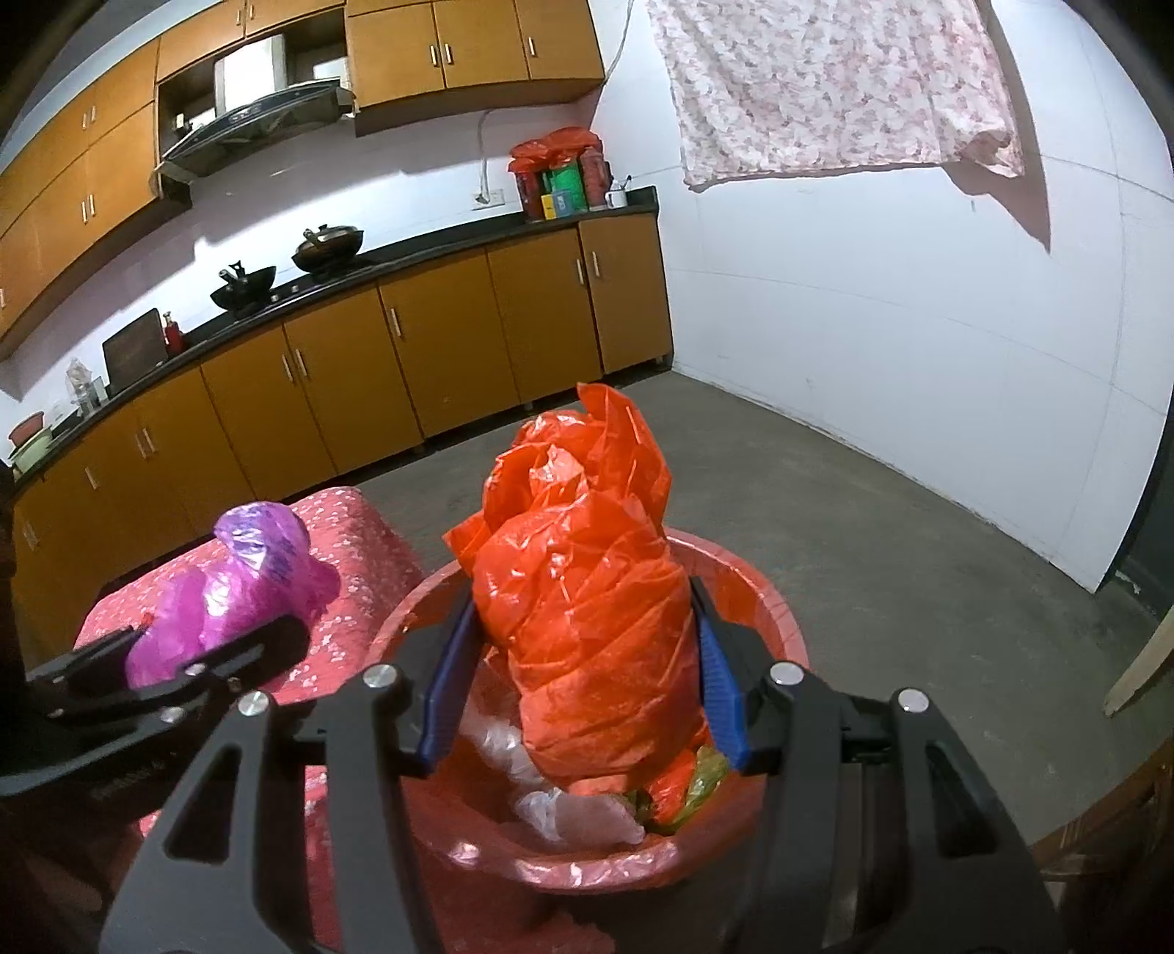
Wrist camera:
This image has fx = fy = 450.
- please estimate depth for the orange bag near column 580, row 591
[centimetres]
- 9.1 cm.
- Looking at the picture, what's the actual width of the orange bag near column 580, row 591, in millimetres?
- 46 mm.
